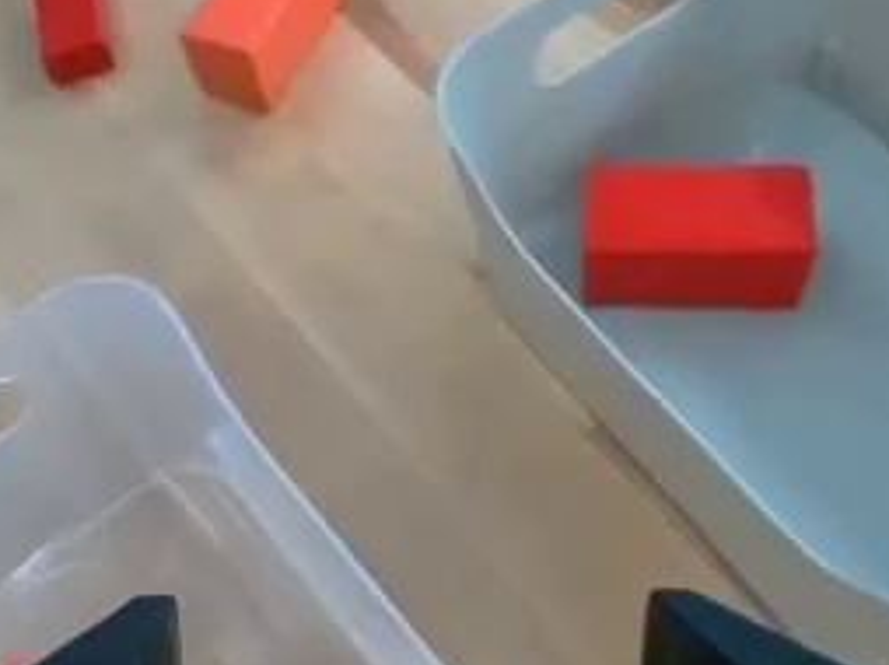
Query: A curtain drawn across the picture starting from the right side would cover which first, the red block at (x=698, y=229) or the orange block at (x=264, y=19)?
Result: the red block
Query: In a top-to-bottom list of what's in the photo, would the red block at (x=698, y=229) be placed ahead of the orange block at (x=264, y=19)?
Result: no
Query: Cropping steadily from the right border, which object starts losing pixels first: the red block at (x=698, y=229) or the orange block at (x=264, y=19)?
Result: the red block
